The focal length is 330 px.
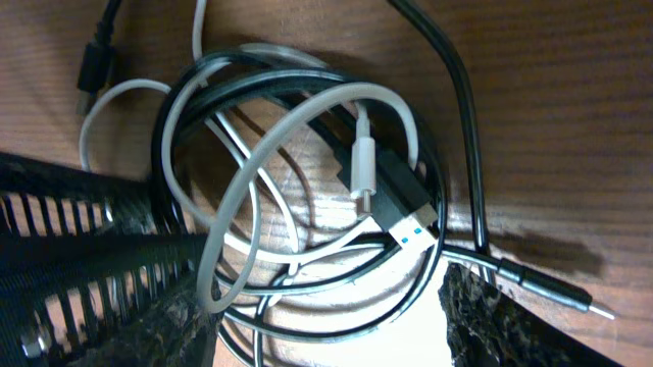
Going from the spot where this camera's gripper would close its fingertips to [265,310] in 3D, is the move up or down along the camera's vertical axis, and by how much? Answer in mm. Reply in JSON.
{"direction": "down", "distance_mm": 25}

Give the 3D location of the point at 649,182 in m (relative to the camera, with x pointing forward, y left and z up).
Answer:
(0.096, -0.095, 0.000)

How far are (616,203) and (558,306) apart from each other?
3.9 cm

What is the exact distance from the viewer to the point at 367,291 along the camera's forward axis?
13.6cm

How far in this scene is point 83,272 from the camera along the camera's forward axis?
80 millimetres

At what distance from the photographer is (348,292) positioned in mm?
139

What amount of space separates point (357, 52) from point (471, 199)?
6.3 centimetres

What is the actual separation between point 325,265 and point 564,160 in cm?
9.3

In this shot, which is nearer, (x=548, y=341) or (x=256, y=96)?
(x=548, y=341)

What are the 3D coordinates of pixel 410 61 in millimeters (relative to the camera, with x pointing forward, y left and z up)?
(109, -29, 40)

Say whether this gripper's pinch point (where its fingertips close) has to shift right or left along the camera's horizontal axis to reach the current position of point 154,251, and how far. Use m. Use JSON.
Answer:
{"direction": "left", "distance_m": 0.051}

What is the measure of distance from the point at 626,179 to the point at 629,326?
0.049m

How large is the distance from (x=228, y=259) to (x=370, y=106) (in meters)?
0.097

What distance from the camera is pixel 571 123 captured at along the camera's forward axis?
0.323ft

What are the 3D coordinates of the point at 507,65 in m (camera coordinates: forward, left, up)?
(0.100, -0.056, 0.035)

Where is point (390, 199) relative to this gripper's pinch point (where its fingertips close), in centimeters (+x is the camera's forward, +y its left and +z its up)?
(1.1, -2.1, 2.9)

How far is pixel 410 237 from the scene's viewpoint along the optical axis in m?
0.109

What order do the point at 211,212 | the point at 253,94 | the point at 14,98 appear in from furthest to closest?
the point at 14,98 > the point at 211,212 > the point at 253,94

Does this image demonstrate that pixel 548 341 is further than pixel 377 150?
No

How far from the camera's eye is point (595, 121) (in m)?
0.096

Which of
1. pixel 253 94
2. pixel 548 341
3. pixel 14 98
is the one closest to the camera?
pixel 548 341

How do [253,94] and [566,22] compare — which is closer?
[566,22]

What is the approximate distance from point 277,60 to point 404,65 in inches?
1.79

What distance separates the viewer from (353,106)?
11.7 cm

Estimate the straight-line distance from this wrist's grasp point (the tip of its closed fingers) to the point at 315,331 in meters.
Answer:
0.064

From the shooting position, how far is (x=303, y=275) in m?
0.144

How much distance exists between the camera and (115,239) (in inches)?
3.79
